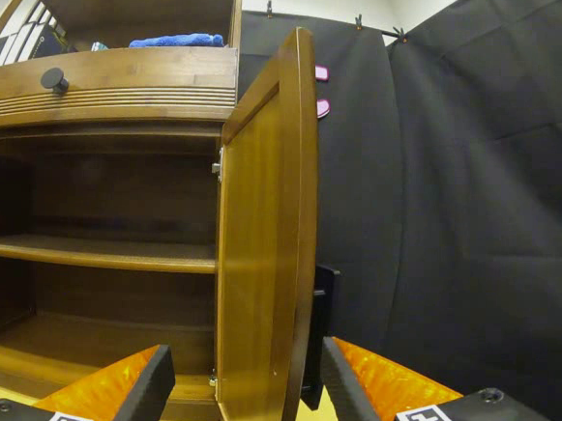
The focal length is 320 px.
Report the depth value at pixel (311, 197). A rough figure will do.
Around 7 in

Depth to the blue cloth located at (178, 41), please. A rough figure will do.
Around 18 in

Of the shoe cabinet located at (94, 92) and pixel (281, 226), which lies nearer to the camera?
Pixel (281, 226)

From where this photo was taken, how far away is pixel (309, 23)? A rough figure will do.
Around 42 in

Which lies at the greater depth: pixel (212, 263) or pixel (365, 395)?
Pixel (212, 263)

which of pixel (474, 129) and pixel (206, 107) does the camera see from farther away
Pixel (474, 129)

